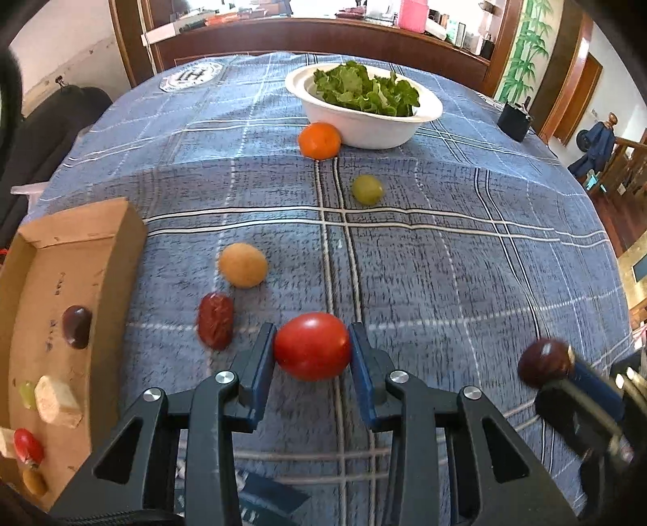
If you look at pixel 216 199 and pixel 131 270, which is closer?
pixel 131 270

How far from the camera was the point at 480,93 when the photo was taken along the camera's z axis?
1.127ft

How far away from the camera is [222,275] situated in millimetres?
136

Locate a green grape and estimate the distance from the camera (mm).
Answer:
(367, 188), 169 mm

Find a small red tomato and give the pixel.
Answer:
[27,445]

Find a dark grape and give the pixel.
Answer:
(77,327)

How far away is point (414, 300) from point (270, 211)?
112 mm

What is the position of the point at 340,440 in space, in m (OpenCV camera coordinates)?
(0.015, 0.089, 0.103)

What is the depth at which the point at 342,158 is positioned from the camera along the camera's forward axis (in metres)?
0.20

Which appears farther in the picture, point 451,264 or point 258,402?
point 451,264

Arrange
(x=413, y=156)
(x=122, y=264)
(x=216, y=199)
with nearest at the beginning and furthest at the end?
(x=122, y=264) < (x=216, y=199) < (x=413, y=156)

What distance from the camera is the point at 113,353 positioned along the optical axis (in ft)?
0.35

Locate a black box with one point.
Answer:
(514, 121)

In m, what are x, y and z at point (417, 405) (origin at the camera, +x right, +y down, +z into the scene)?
(0.032, 0.042, 0.062)

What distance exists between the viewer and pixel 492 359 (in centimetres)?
12.1

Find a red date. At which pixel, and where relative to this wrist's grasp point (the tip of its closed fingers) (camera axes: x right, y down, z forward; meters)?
(215, 321), offset (-0.048, -0.007, -0.013)

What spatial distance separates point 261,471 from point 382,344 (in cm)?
9.6

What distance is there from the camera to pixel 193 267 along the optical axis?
149 mm

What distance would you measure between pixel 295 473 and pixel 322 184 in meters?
0.19

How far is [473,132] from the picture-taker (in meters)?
0.26

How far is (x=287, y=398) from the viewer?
0.11 m

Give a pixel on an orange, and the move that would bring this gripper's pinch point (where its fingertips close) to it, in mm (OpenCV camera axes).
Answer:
(320, 140), offset (7, -133, 48)
